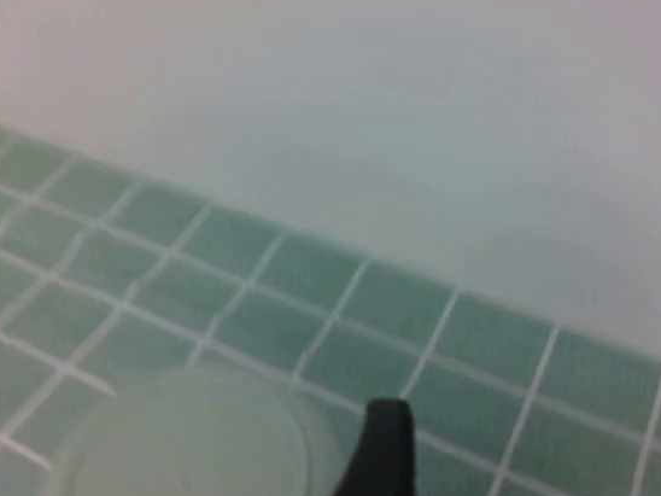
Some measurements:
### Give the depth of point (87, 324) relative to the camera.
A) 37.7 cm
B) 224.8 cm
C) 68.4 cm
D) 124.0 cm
A

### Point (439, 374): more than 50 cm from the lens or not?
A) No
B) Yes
A

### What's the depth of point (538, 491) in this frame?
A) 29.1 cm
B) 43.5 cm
A

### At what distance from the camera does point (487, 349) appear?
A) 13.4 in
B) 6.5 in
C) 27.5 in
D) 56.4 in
A

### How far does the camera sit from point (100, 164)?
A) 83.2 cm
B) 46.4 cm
B

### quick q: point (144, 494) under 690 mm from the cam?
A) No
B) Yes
B

